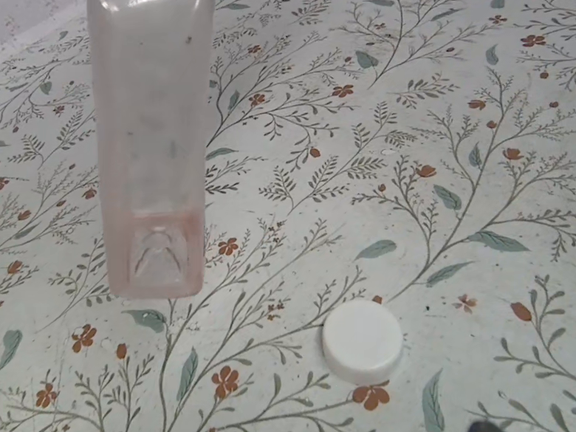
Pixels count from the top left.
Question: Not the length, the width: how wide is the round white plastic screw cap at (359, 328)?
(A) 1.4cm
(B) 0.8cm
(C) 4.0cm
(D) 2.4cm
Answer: (C)

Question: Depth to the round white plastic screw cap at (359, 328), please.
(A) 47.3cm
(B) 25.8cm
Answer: (B)

